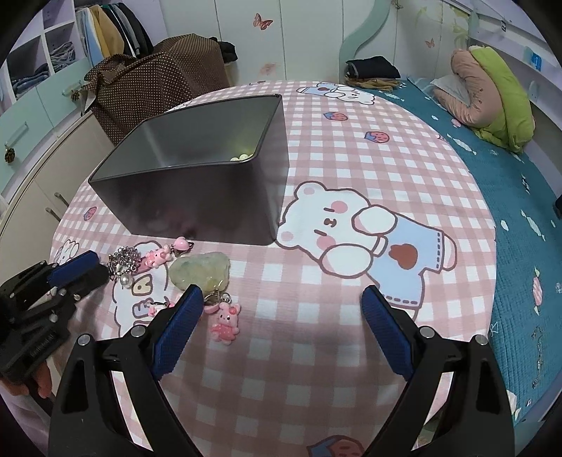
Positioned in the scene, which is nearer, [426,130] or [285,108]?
[426,130]

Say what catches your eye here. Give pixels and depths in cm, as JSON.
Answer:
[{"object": "pink bear charm", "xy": [225, 322], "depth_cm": 11.3}, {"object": "green stone", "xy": [200, 271], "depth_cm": 12.9}, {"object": "tin", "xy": [197, 197], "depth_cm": 11.5}, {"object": "brown dotted bag", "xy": [158, 81], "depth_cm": 55.7}]

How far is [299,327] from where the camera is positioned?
0.112 m

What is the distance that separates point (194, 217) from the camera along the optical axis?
0.434 feet

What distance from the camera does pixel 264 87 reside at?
1.164 feet

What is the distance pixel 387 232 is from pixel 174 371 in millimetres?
168

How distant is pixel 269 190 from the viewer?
4.91 inches

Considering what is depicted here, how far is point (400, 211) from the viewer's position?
15.0 centimetres

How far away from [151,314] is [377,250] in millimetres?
160

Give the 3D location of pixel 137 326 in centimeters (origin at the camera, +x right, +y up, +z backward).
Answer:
(-6.0, -4.0, -6.9)

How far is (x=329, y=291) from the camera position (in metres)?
0.122

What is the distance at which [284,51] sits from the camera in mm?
1065

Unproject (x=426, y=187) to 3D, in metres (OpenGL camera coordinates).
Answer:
(0.132, 0.037, -0.162)

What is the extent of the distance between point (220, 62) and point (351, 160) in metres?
1.052

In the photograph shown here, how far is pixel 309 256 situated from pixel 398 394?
104 mm

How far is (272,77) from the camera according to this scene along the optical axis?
3.986 ft

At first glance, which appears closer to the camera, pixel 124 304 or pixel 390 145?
pixel 124 304

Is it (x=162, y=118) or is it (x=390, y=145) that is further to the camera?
(x=390, y=145)
